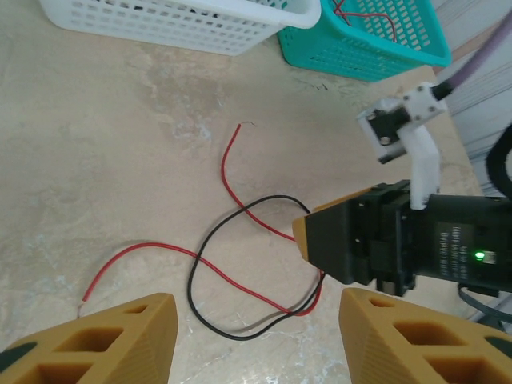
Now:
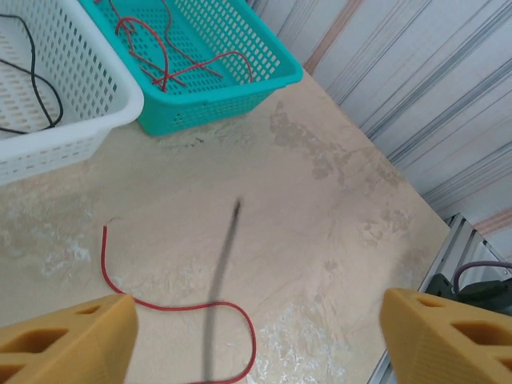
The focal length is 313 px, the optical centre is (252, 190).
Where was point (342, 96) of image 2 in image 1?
[458, 108]
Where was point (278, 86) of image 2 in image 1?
[427, 61]
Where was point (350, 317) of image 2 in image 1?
hidden
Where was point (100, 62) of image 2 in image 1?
out of view
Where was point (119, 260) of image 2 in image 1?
[233, 155]
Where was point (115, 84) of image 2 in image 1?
out of view
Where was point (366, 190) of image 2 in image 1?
hidden
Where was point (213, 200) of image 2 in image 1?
[321, 144]
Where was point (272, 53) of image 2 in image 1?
[425, 31]
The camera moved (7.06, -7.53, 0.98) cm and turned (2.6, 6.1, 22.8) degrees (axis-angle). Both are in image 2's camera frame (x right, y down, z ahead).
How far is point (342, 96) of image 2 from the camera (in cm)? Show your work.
In image 1: (458, 108)
Lens distortion: small
Corrected for the turn = (458, 108) rotated by (-2.6, -6.1, -22.8) degrees = (371, 65)
Shift in y = 65 - 96 = -31 px
Pixels from centre = 65 - 190 = -125 px
Depth = (focal length * move down - pixels from centre * move ahead) / shift = (313 * (-7.53) - (-125) * 0.98) / (-31) = (-2356.89 - (-122.5)) / (-31) = -2234.39 / (-31) = 72.1 cm
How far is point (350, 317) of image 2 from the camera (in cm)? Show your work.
In image 1: hidden, so can't triangulate
Depth ~ 40.2 cm
